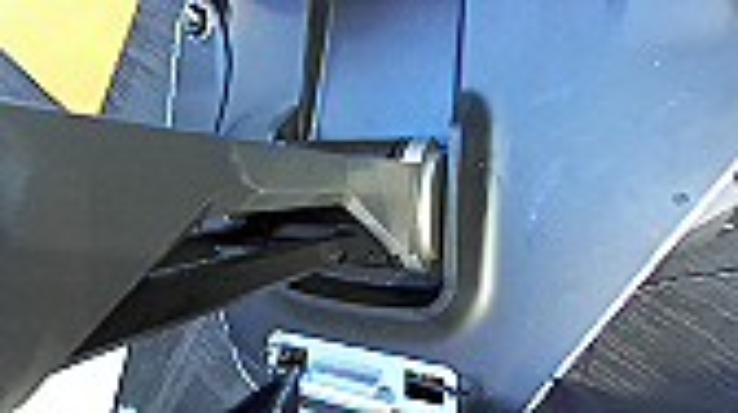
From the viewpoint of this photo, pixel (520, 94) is 36.9 centimetres away.
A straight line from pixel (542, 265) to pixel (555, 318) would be 4.8 centimetres long.
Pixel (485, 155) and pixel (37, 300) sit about 35.6 centimetres from each other.
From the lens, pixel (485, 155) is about 37.7 centimetres away.
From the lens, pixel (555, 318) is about 34.6 centimetres away.
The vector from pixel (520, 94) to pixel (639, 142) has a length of 10.9 centimetres.
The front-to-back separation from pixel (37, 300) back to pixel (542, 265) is 25.6 centimetres.
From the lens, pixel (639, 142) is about 32.9 centimetres away.
